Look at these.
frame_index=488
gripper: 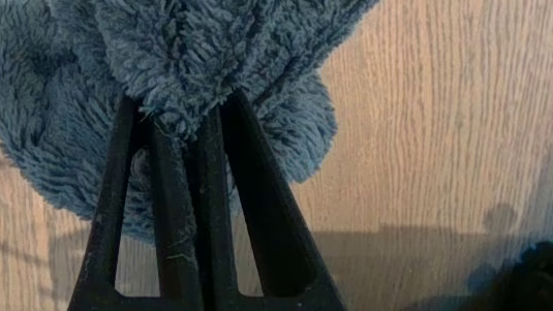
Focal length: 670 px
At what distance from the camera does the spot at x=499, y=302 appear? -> 63.2 cm.
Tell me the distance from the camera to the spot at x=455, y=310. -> 63.2 cm.
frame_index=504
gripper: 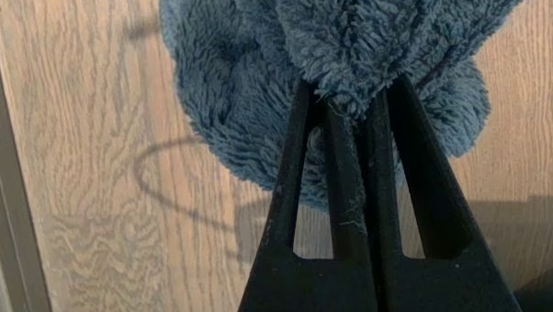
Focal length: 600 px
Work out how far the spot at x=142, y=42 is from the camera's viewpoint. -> 48.7 cm.
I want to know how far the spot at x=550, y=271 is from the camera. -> 57.6 cm.
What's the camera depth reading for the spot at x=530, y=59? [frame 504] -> 47.6 cm.
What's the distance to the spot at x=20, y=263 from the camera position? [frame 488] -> 53.3 cm.
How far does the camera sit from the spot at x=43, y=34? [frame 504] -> 48.6 cm.
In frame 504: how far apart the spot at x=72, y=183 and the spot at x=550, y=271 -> 45.9 cm.
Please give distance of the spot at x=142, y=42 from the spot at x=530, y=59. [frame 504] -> 31.7 cm.
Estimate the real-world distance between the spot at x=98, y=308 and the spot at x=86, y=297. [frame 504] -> 1.8 cm.
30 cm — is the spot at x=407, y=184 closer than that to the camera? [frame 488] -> No.
